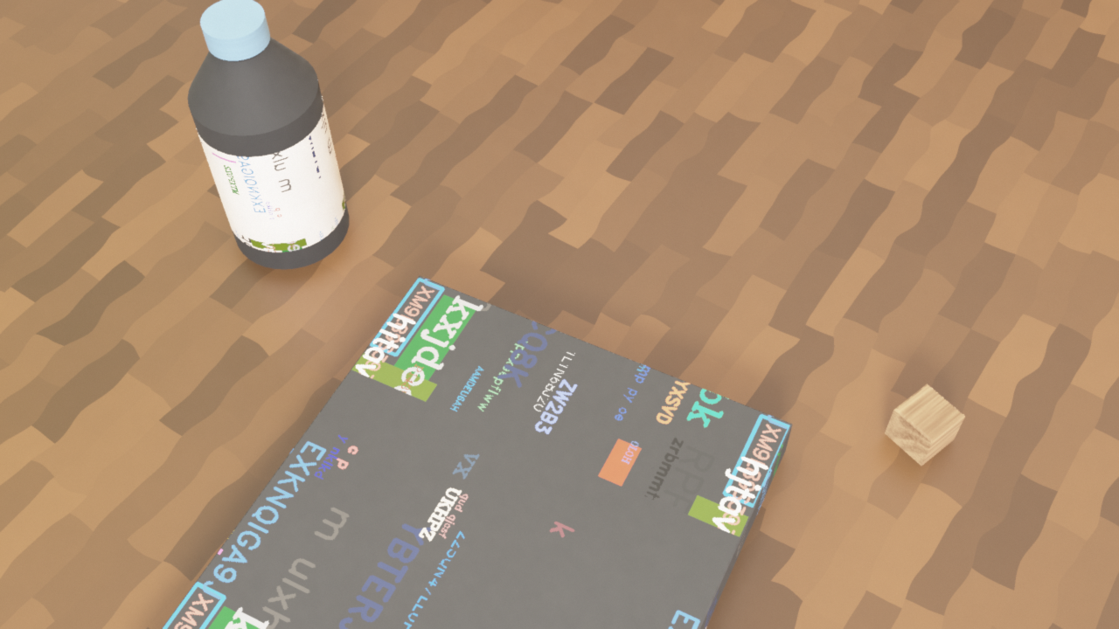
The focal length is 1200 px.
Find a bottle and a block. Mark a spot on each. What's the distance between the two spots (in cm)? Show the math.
Bottle: at (267, 141), depth ≈ 58.9 cm
Block: at (924, 425), depth ≈ 57.2 cm
Gap across the image ≈ 34.5 cm
Depth gap = 58.9 - 57.2 = 1.7 cm
Total distance = √(gap across the image² + depth gap²) = √(34.5² + 1.7²) = 34.5 cm
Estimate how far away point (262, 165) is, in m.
0.600
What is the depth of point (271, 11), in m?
0.799
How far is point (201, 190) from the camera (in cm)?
70.3
